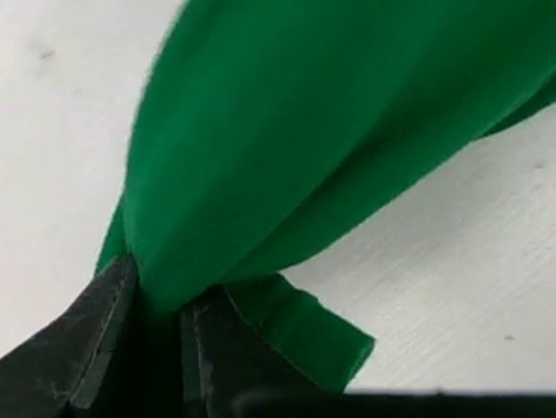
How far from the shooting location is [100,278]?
12.7 cm

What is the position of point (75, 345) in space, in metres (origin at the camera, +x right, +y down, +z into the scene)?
(-0.026, 0.018, 0.094)

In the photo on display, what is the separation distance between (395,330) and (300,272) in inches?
1.82

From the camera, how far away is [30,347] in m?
0.09

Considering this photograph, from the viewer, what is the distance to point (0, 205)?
329 millimetres

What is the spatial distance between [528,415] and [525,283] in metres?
0.28

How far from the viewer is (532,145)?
0.936ft

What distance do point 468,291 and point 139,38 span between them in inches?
6.64

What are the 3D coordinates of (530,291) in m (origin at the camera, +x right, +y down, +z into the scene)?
(0.098, 0.032, 0.302)

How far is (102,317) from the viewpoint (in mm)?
106

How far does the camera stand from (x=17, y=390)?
7.8cm

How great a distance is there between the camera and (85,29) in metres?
0.30

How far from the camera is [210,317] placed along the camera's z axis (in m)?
0.11

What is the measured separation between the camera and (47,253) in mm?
332

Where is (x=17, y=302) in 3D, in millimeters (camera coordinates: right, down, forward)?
(-126, 45, 343)

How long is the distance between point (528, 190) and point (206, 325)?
216 millimetres
